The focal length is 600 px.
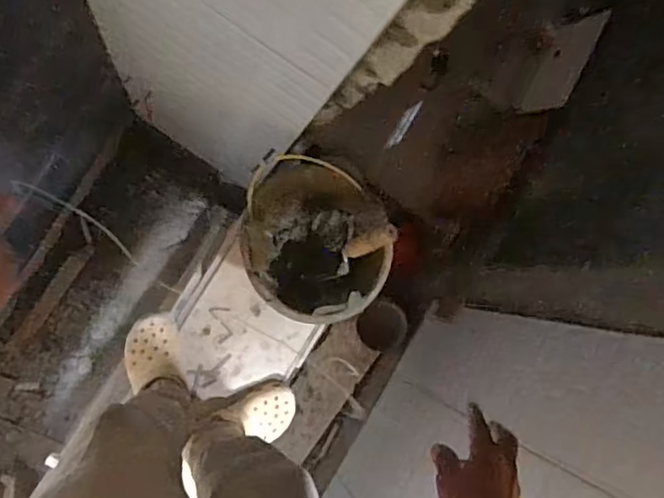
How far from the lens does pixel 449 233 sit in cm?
266.4

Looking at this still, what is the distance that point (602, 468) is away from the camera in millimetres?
1212

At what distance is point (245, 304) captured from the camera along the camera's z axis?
4.375ft

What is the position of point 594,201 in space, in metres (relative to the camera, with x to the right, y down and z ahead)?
(0.732, -0.131, 1.742)

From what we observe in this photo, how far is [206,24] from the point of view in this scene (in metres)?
2.505

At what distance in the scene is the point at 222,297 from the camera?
1.334 meters

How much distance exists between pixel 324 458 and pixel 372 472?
1.566 feet

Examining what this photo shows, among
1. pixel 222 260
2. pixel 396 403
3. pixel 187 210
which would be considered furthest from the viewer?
pixel 187 210

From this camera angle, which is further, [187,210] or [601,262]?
[187,210]

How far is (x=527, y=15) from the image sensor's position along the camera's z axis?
8.765 ft

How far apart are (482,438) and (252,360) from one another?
2.667 ft

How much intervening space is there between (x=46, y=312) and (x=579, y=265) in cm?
203.1

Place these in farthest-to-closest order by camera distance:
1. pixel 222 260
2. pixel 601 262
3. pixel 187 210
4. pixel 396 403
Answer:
pixel 187 210 > pixel 396 403 > pixel 601 262 > pixel 222 260

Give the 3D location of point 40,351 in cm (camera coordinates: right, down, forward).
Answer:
(-122.7, 43.1, 243.9)

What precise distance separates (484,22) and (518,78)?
289 mm

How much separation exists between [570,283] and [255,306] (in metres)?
0.997

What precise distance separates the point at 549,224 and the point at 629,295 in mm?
453

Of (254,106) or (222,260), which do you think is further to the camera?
(254,106)

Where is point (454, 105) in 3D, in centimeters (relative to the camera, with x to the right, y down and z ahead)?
(55.3, -65.1, 280.8)

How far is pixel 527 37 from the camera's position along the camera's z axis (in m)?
2.639

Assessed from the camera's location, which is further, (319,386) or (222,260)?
(319,386)

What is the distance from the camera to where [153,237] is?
2.612 metres

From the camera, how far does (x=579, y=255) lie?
5.886 ft
